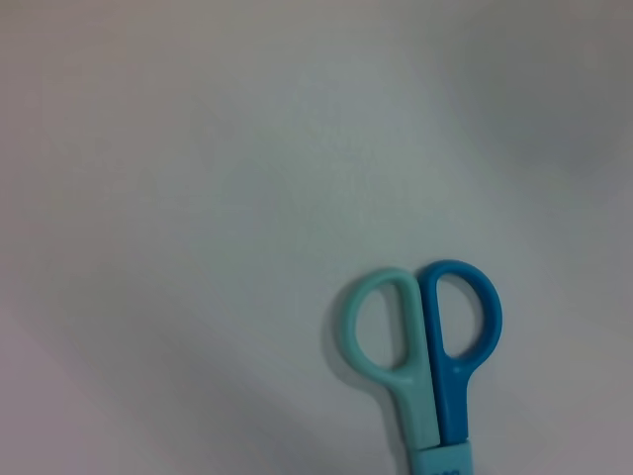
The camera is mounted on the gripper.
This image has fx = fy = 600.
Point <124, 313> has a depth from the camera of 17.7 cm.
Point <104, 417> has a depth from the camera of 17.4 cm.
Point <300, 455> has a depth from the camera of 18.7 cm.
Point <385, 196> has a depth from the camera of 19.7 cm.
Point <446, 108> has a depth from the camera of 20.3 cm.
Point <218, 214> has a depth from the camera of 18.4 cm.
